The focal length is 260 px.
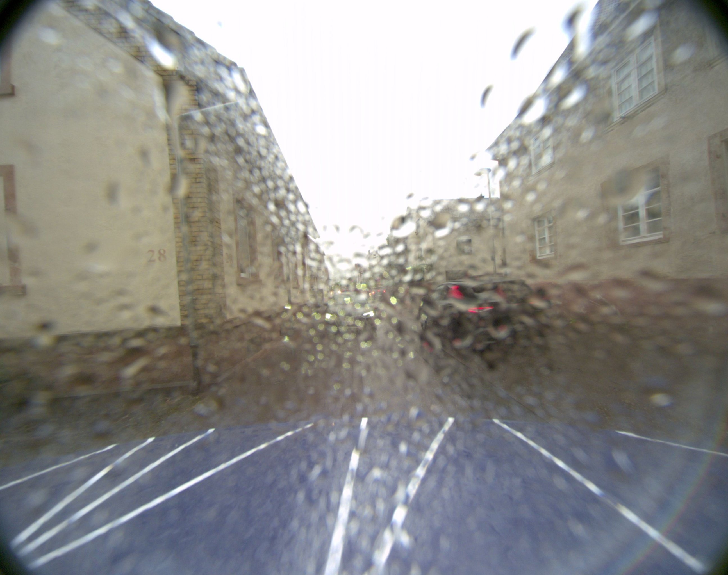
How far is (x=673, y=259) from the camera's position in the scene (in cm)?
508

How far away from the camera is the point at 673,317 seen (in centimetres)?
511

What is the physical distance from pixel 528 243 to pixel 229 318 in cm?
990

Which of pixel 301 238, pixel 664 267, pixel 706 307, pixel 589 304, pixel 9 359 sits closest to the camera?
pixel 9 359

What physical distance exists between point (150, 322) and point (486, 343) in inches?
223

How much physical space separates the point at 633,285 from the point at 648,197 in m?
2.05

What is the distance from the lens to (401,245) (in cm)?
2911

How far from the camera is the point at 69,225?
402cm

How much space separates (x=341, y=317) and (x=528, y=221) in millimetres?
7507

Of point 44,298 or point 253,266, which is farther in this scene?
point 253,266

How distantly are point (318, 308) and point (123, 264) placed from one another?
1890 cm

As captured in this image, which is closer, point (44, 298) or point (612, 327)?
point (44, 298)

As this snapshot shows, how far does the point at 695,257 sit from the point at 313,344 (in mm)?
8658

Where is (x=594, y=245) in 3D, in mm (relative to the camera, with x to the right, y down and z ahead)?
(6038, -1176, 6737)

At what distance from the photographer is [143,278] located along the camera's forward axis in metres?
4.13

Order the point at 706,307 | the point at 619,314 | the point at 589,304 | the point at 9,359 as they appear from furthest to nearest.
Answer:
the point at 589,304
the point at 619,314
the point at 706,307
the point at 9,359

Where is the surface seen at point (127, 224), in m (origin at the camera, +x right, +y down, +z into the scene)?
(-3.80, -1.06, 4.09)

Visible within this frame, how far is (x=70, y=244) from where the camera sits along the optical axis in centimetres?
402

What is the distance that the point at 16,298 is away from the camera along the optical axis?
3.94 meters

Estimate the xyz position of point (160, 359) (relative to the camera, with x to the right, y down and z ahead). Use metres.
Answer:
(-3.27, 1.11, 4.08)

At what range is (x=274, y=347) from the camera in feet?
24.6

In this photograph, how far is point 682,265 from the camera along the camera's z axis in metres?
4.94

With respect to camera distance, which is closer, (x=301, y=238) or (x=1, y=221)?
(x=1, y=221)
